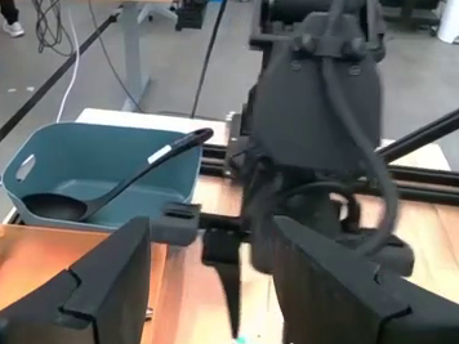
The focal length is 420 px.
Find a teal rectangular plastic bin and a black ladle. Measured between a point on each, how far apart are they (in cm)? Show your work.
Teal rectangular plastic bin: pixel (76, 156), depth ~ 72.6 cm
Black ladle: pixel (48, 205), depth ~ 65.2 cm
Difference in the image plane ~ 8.3 cm
Depth difference = 72.6 - 65.2 = 7.4 cm
Straight-line distance = sqrt(difference in the image plane**2 + depth difference**2) = sqrt(8.3**2 + 7.4**2) = 11.1 cm
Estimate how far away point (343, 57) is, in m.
0.204
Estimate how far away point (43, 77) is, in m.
3.026
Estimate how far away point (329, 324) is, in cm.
7.3
